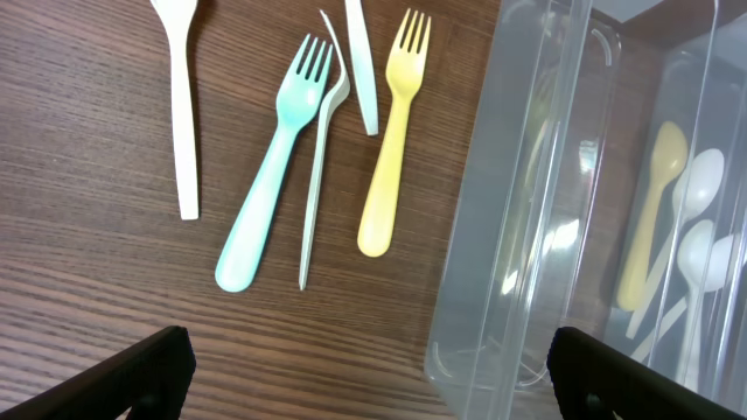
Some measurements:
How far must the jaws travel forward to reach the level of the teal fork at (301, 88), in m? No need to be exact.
0.17 m forward.
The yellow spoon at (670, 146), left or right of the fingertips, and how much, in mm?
Looks like 245 mm to the right.
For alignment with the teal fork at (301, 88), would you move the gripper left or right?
Pretty sure it's left.
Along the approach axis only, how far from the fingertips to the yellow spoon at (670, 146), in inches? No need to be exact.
Looks like 9 in.
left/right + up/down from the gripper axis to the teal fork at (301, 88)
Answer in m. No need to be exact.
The gripper should go 0.04 m to the left and 0.04 m up.
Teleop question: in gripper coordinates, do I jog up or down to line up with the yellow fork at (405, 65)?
Move the gripper up.
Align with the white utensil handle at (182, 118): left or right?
It's left for the white utensil handle at (182, 118).
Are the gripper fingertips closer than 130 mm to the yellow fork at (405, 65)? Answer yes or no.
no
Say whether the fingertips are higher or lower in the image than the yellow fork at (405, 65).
The fingertips are lower in the image.
